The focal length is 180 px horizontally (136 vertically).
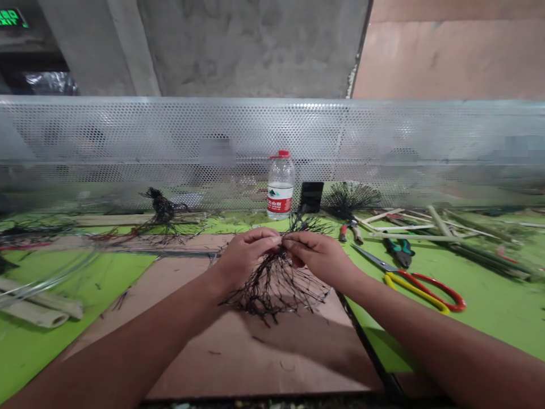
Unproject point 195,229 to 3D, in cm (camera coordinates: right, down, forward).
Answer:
(-26.2, 11.3, 59.5)

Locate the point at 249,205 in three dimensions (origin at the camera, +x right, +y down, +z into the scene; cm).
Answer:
(-10.9, 0.8, 82.3)

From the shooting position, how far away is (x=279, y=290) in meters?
0.354

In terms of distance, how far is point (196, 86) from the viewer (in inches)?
75.33

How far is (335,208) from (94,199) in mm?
1161

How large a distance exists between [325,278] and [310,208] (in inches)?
27.05

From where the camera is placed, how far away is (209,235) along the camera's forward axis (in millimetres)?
567

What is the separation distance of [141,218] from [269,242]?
627 millimetres

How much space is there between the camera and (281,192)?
0.619 m

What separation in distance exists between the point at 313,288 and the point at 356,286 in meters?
0.148

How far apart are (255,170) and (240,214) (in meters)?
0.480

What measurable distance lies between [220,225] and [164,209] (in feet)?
0.641

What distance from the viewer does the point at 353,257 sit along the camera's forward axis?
0.453m

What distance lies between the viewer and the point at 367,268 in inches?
16.39

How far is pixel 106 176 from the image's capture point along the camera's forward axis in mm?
1298

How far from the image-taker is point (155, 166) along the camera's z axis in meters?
1.190

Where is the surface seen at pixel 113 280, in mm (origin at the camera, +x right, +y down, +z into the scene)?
(-348, 219, 373)

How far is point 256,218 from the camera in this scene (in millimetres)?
701
